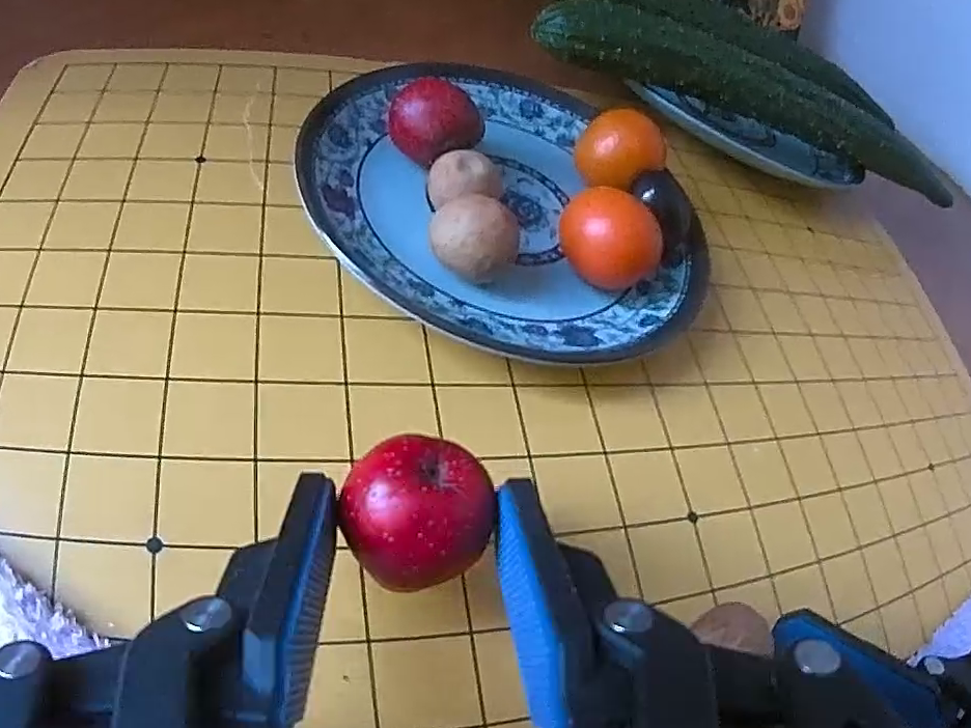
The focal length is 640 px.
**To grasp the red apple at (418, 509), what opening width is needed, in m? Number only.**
0.029

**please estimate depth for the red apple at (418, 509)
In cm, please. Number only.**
10.7

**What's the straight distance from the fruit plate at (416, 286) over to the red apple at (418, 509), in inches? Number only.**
3.4

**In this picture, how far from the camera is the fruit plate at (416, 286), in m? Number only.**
0.182

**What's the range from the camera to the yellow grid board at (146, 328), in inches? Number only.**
6.4

